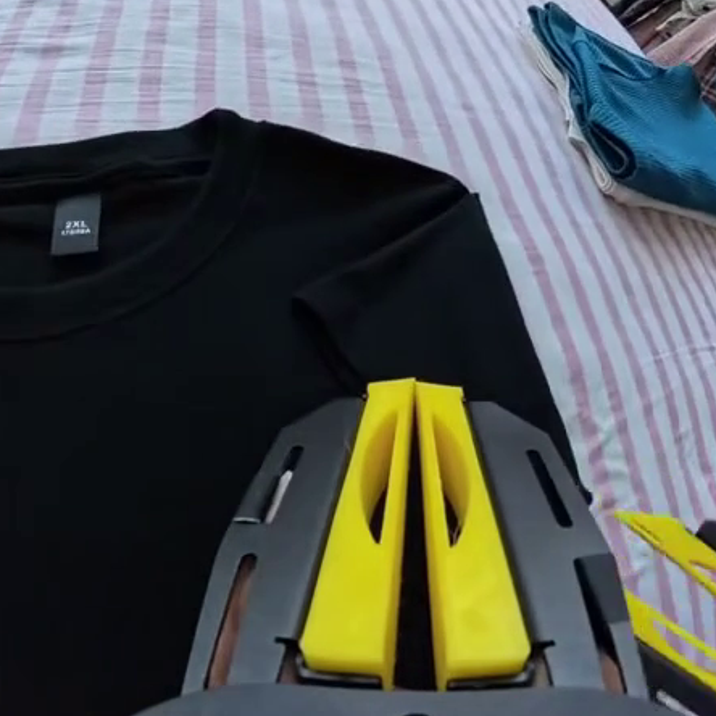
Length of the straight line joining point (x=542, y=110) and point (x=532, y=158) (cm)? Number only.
10.3
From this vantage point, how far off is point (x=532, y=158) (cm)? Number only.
40.5
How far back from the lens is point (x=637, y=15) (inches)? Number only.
41.8
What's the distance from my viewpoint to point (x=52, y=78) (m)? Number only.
0.247
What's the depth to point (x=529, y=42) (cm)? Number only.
50.0
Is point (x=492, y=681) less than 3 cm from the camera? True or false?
false
